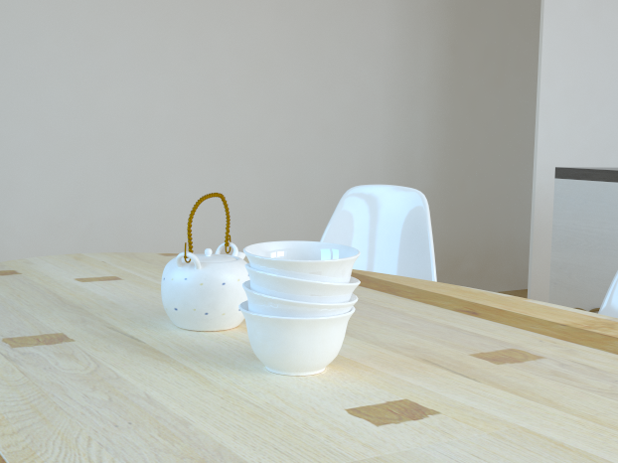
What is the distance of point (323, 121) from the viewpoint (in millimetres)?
5228

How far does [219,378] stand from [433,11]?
15.9ft

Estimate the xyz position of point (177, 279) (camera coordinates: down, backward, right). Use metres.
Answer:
(0.07, -1.34, -0.20)

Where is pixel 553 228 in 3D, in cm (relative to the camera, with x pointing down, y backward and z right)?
(-1, -314, 87)

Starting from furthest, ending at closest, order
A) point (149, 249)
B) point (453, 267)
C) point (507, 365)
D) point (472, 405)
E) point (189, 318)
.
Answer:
1. point (453, 267)
2. point (149, 249)
3. point (189, 318)
4. point (507, 365)
5. point (472, 405)

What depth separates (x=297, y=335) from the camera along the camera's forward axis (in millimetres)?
1088

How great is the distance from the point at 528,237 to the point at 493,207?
42 centimetres

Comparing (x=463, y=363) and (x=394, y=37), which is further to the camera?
(x=394, y=37)

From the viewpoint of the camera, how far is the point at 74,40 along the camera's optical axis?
14.4 ft

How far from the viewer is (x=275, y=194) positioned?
5.10 meters

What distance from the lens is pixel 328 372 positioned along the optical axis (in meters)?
1.14

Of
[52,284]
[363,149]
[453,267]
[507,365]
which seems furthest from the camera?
[453,267]

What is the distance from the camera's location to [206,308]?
52.5 inches

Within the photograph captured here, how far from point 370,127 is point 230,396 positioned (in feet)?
14.8

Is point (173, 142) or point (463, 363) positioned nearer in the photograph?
point (463, 363)

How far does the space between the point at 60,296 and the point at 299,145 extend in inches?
142

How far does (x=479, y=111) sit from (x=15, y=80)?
3045 millimetres

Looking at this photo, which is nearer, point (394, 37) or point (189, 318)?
point (189, 318)

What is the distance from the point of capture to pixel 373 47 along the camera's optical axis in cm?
536

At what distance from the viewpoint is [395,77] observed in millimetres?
5484

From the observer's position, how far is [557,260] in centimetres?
313

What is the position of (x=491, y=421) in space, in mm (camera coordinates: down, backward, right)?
(206, -960, 198)

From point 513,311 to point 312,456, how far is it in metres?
0.84
